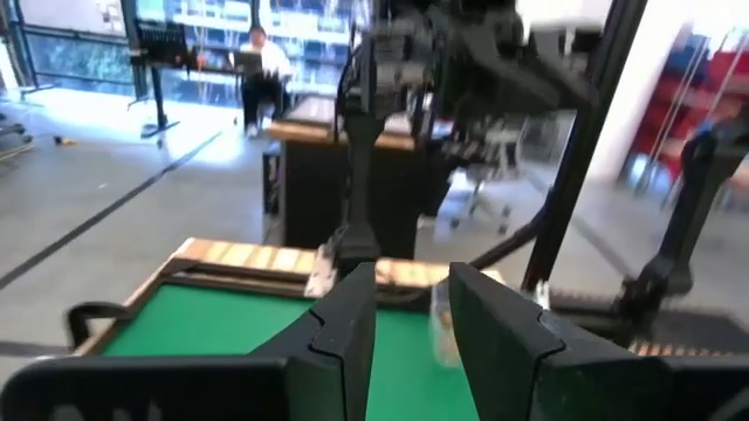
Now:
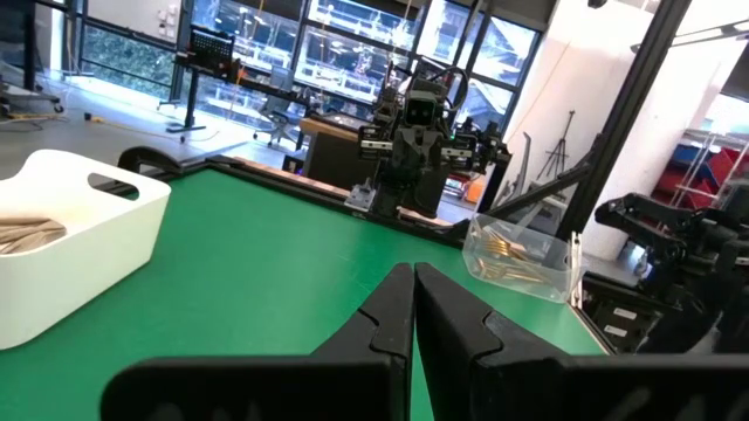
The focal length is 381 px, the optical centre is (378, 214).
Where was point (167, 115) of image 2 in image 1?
[139, 115]
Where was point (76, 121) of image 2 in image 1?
[47, 147]
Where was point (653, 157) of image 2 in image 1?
[647, 66]
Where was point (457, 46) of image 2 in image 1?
out of view
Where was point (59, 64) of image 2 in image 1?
[14, 82]
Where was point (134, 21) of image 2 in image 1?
[75, 20]
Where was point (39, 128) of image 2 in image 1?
[13, 167]
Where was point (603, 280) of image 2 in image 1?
[577, 313]
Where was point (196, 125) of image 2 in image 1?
[169, 123]
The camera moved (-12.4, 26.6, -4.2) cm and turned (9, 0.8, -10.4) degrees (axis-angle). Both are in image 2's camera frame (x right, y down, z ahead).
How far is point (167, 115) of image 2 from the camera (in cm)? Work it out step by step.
Same point in image 1: (139, 115)
Lens distortion: small
Without the rotation = (139, 115) rotated by (-9, -0.8, 10.4) degrees = (156, 136)
Parallax in y = 136 - 115 = 21 px
Pixels from centre = 136 - 214 = -78 px
Depth = (focal length * move down - pixels from centre * move ahead) / parallax = (381 * 26.6 - (-78) * (-4.2)) / 21 = (10134.6 - 327.6) / 21 = 9807 / 21 = 467.0 cm
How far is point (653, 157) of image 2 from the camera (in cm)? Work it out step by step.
Same point in image 1: (647, 66)
Lens distortion: small
Without the rotation = (647, 66) rotated by (-9, -0.8, 10.4) degrees = (645, 179)
Parallax in y = 179 - 157 = 22 px
Pixels from centre = 179 - 214 = -35 px
Depth = (focal length * move down - pixels from centre * move ahead) / parallax = (381 * 26.6 - (-35) * (-4.2)) / 22 = (10134.6 - 147) / 22 = 9987.6 / 22 = 454.0 cm
